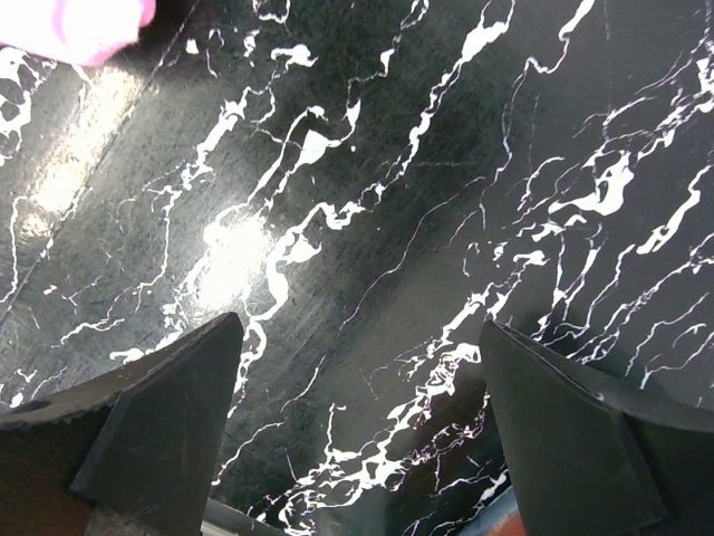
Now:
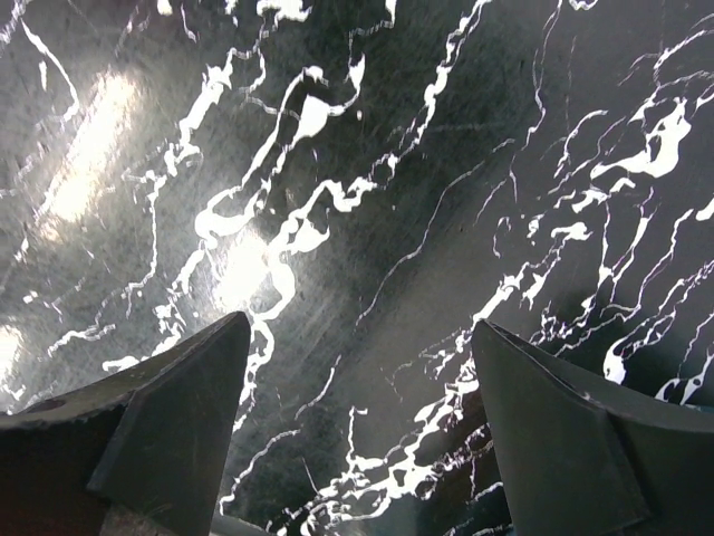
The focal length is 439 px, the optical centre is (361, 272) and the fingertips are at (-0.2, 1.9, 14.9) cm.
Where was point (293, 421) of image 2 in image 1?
[279, 414]
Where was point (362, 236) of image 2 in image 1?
[349, 252]
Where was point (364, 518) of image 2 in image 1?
[337, 507]
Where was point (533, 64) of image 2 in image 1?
[503, 115]
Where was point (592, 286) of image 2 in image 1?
[548, 306]
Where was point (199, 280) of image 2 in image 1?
[203, 283]
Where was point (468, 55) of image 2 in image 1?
[447, 104]
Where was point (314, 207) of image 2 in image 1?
[309, 224]
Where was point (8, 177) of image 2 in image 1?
[42, 184]
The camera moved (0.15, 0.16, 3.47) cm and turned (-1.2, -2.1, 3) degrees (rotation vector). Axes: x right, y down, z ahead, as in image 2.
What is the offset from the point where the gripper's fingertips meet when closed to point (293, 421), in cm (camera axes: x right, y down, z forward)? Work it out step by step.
Match in image 1: (279, 414)
Lens distortion: small
Corrected for the turn = (279, 414) rotated by (1.2, 2.1, -3) degrees = (303, 407)
Disparity in y = 407 - 421 = -14 px
Pixels from centre = 407 - 272 = 135 px
Depth = (focal length × move down - pixels from centre × move ahead) / disparity = (439 × 0.16 - 135 × 3.47) / (-14) = (70.24 - 468.45) / (-14) = -398.21 / (-14) = 28.4 cm
Right of the camera = (x - centre x) × depth / focal length = (293 - 361) × 28.4 / 439 = -4.4 cm
Down from the camera = (y - centre y) × depth / focal length = (421 - 272) × 28.4 / 439 = 9.6 cm
From the fingertips = (right, down, depth) - fingertips = (-4.4, 9.6, 28.4) - (-0.2, 1.9, 14.9) = (-4.2, 7.7, 13.5) cm
Between the fingers? no
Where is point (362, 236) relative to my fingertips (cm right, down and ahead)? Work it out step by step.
Match in image 1: (349, 252)
Lens distortion: small
Corrected for the turn = (349, 252) rotated by (1.2, 2.1, -3) degrees = (364, 243)
Disparity in y = 243 - 236 = 7 px, too small to triangulate
Estimated depth ≈ 23.9 cm
Right of the camera = (x - centre x) × depth / focal length = (362 - 361) × 23.9 / 439 = 0.1 cm
Down from the camera = (y - centre y) × depth / focal length = (236 - 272) × 23.9 / 439 = -2.0 cm
From the fingertips = (right, down, depth) - fingertips = (0.1, -2.0, 23.9) - (-0.2, 1.9, 14.9) = (0.3, -3.9, 9.0) cm
Between the fingers? no
